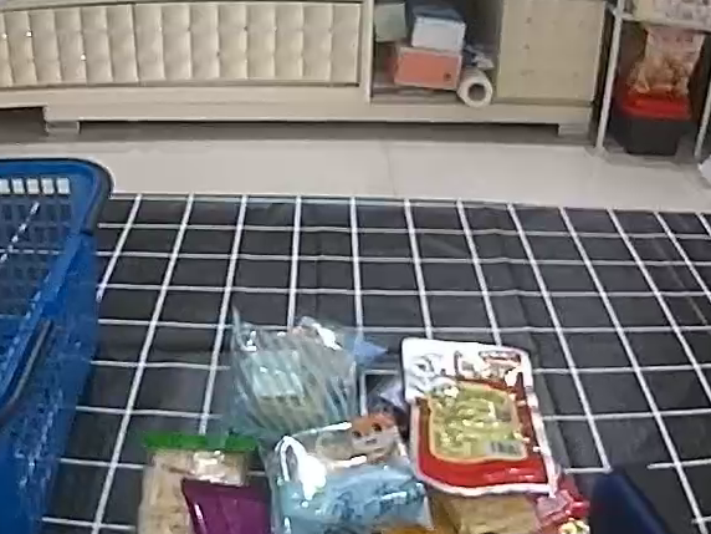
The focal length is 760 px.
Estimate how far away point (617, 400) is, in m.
0.475
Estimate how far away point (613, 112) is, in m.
1.769
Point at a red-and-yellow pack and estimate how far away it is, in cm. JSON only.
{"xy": [480, 422], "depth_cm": 42.3}
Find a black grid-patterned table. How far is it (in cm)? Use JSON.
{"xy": [704, 397], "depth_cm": 46.9}
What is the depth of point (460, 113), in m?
1.815
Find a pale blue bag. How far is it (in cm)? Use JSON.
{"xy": [343, 497], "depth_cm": 36.9}
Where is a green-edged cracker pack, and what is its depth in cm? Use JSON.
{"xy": [175, 522], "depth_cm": 38.6}
